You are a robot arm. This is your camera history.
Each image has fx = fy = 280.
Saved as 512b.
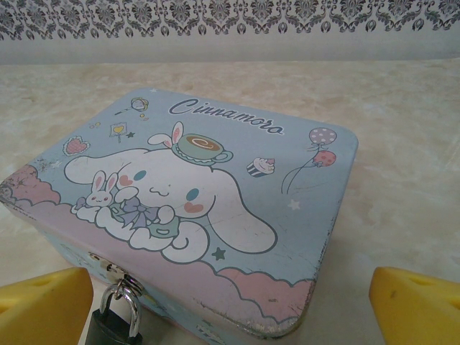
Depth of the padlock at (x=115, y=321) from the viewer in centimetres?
It's roughly 14.7 centimeters from the lens.
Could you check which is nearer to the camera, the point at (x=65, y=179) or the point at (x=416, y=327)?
The point at (x=416, y=327), I think.
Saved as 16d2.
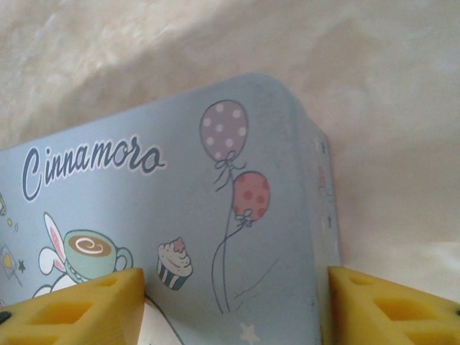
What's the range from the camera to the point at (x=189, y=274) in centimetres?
It's roughly 8.3 centimeters from the lens.
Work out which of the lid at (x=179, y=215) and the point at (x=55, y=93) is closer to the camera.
That's the lid at (x=179, y=215).
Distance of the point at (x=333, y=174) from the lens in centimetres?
Roughly 13.6 centimeters.
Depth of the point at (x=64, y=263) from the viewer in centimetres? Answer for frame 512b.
It's about 20.3 centimeters away.
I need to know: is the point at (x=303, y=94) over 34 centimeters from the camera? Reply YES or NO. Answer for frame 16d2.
NO
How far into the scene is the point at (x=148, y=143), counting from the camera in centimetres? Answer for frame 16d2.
It's 9.1 centimeters away.
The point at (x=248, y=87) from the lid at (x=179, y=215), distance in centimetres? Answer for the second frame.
Approximately 4.2 centimeters.
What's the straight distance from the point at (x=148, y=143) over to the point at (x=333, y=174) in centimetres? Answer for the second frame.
Approximately 8.9 centimeters.
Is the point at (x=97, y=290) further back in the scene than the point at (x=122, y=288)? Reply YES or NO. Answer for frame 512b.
YES
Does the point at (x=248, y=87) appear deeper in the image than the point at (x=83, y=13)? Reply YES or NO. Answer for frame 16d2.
NO
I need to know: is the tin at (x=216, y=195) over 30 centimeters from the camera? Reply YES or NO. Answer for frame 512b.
NO
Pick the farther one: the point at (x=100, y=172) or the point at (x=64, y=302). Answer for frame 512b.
the point at (x=100, y=172)
